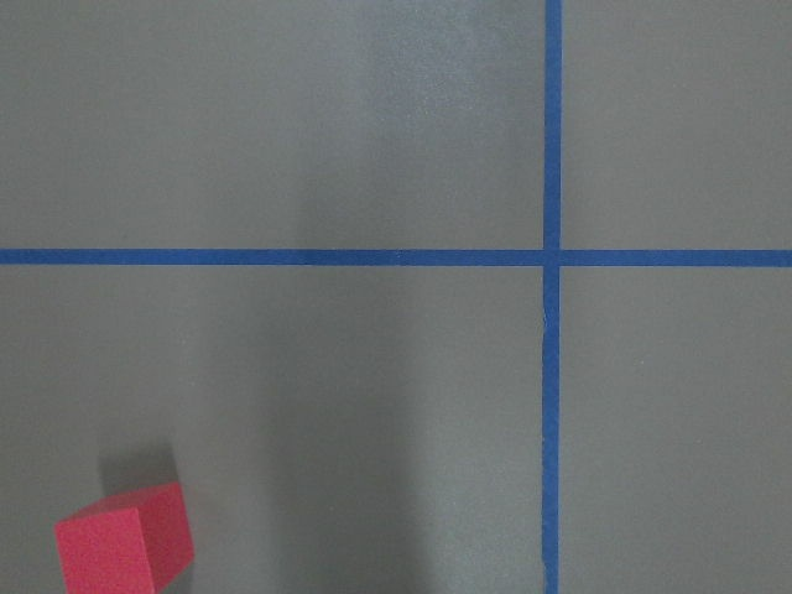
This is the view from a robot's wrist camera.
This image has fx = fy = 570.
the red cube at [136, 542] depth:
310 millimetres
